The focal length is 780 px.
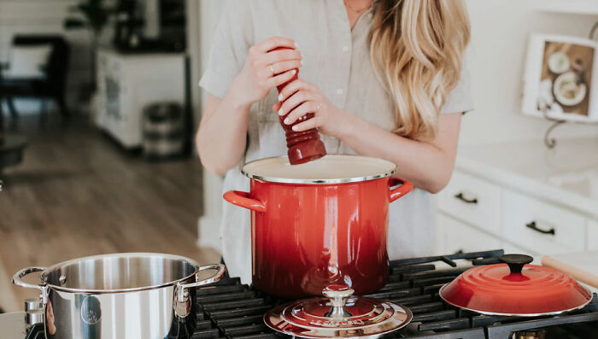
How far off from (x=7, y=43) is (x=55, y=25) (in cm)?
67

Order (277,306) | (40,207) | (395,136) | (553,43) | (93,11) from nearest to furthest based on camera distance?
(277,306)
(395,136)
(553,43)
(40,207)
(93,11)

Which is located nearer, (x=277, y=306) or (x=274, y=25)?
(x=277, y=306)

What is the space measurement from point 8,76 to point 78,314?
9579 millimetres

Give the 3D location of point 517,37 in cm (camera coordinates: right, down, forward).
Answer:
(80, -48, 286)

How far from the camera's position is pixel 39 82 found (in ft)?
31.2

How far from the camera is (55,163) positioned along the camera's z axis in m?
7.21

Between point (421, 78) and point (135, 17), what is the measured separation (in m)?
8.26

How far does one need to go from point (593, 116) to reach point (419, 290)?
1867 millimetres

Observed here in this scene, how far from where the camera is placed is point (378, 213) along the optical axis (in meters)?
0.99

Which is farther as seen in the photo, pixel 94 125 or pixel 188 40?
pixel 94 125

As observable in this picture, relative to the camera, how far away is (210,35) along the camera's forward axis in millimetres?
4418

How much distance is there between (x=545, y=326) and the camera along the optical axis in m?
0.89

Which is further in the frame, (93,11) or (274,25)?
(93,11)

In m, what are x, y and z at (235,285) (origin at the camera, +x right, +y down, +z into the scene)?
(-0.09, 0.16, 1.06)

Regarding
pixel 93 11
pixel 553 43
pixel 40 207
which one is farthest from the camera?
pixel 93 11

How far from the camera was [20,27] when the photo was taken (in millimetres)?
10258

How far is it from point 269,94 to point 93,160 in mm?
6207

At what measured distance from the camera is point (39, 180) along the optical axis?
658 centimetres

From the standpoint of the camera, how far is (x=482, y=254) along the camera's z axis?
118 cm

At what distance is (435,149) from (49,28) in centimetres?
986

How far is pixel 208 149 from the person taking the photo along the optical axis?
138 cm

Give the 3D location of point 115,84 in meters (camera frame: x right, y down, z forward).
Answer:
(-1.82, -0.84, 7.78)
